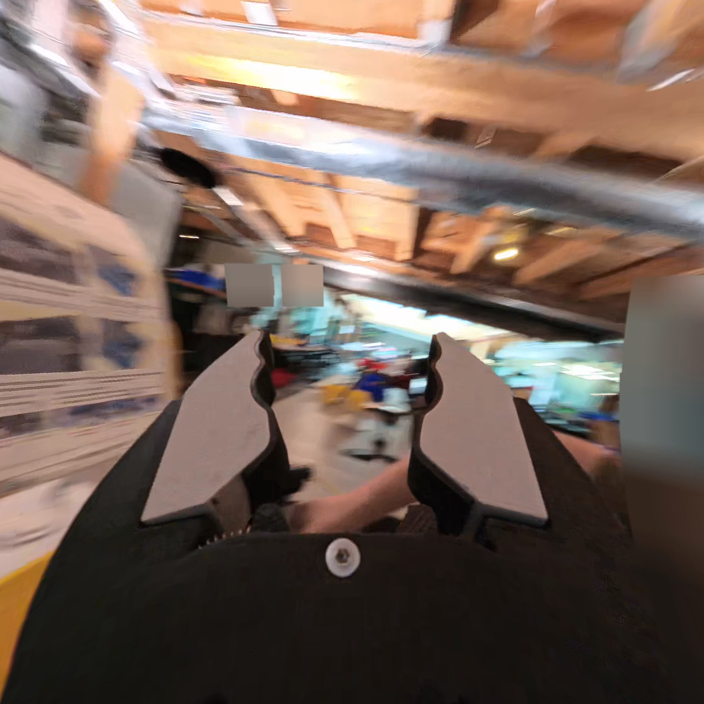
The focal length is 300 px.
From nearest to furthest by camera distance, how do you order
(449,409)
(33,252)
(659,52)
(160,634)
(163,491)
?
(160,634) → (163,491) → (449,409) → (33,252) → (659,52)

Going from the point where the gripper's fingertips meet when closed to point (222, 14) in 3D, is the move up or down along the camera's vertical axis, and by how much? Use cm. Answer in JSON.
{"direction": "up", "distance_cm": 255.4}

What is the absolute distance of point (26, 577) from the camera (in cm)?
24.0

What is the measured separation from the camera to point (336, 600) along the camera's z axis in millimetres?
45

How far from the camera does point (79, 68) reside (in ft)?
7.521

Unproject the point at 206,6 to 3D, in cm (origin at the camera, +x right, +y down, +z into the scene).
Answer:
(-111.0, -263.2, 225.0)

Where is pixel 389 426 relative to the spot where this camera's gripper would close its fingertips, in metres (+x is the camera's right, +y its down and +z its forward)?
(0.226, 0.452, 1.611)

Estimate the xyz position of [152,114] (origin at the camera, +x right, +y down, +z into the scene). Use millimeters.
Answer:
(-1916, -2279, 2839)

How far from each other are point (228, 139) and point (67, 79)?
1146mm

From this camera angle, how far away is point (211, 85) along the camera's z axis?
8.780 feet

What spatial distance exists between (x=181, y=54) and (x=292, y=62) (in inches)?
36.43

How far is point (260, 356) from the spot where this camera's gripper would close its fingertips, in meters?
0.050

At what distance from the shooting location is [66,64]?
218.8 cm

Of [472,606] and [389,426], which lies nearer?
[472,606]

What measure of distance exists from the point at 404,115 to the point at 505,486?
3679mm

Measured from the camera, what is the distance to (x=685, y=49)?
1803 mm

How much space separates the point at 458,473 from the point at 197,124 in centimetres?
364.3

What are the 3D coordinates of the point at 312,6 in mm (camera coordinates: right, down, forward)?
(-284, -2491, 2129)

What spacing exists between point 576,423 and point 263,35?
5.772 metres

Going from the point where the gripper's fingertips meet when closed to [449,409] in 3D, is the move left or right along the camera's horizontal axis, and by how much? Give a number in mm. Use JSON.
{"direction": "right", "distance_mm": 28}

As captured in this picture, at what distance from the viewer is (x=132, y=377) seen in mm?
489

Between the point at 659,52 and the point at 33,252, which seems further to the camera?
the point at 659,52

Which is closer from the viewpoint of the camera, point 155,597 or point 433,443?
point 155,597

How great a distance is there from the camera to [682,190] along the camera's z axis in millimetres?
2157

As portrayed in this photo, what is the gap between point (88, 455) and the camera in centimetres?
39.6

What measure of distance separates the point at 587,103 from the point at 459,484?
2858mm

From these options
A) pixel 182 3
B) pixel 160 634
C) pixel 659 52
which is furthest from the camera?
pixel 182 3
